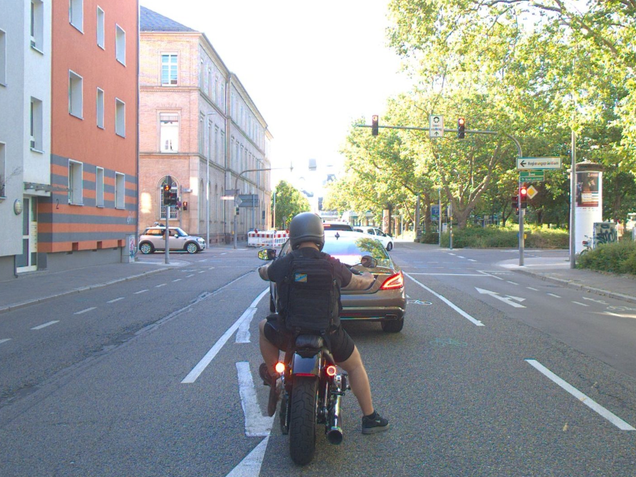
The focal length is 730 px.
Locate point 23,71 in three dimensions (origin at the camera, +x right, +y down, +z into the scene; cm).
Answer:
(-795, -431, 1988)

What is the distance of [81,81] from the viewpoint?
81.1 ft

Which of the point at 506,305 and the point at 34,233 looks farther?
the point at 34,233

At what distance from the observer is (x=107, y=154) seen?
27.4 metres

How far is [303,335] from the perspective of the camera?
492 cm

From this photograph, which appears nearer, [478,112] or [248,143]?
[478,112]

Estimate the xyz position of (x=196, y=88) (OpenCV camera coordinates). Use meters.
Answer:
(-7.99, -9.46, 48.21)

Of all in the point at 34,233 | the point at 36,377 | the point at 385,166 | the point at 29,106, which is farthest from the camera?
the point at 385,166

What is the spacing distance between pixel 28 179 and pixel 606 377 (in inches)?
679

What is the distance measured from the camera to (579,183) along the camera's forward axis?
1252 inches

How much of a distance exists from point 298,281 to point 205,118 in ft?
158

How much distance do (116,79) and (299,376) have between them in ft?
85.6

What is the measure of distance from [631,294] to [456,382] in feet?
37.2

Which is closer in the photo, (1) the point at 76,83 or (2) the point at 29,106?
(2) the point at 29,106

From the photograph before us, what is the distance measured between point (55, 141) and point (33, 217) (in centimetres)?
229

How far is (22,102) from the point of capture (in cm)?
1998

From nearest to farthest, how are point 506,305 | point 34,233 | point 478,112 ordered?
point 506,305 → point 34,233 → point 478,112

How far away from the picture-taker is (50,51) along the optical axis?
2192 centimetres

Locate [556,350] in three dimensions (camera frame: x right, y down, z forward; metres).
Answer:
(3.04, 1.36, 9.17)

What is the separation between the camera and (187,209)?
4833 centimetres

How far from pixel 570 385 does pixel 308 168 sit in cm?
4526

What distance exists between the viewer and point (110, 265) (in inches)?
1083

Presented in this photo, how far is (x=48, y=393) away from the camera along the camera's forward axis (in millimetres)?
7062
